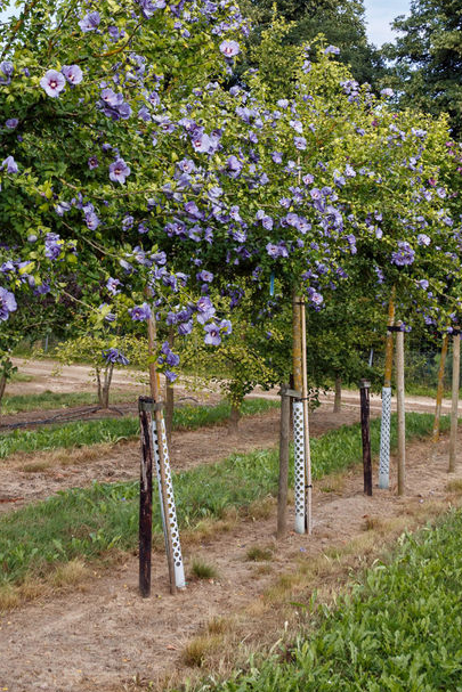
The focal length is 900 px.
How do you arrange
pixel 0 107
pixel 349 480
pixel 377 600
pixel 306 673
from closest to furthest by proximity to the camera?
pixel 0 107 < pixel 306 673 < pixel 377 600 < pixel 349 480

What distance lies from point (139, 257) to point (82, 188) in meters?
0.56

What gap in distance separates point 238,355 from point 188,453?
74.7 inches

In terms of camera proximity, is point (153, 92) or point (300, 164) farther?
point (300, 164)

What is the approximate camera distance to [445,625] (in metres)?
5.86

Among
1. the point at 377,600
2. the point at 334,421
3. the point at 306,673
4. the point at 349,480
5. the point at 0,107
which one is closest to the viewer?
the point at 0,107

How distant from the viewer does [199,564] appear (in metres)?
7.60

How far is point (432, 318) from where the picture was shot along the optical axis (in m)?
11.5

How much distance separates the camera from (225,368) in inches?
509

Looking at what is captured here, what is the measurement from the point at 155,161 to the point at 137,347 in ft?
19.8

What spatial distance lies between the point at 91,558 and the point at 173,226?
3461mm

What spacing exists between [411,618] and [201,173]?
3.12 metres

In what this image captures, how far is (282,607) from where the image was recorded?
6582mm

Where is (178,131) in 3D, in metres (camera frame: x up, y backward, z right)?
(1.39, -5.72, -0.34)

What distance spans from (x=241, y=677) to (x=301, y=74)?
593 centimetres

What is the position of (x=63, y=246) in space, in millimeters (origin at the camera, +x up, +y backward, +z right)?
(505, -4539, -856)

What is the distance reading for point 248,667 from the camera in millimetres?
5420

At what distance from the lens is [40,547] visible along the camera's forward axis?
7769 millimetres

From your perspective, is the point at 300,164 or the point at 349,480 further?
the point at 349,480

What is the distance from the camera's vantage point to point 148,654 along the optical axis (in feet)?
19.3

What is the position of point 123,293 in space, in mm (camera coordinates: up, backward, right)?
(361, -6144, -733)

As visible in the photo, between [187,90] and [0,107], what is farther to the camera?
[187,90]

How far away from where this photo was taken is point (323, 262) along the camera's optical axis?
310 inches
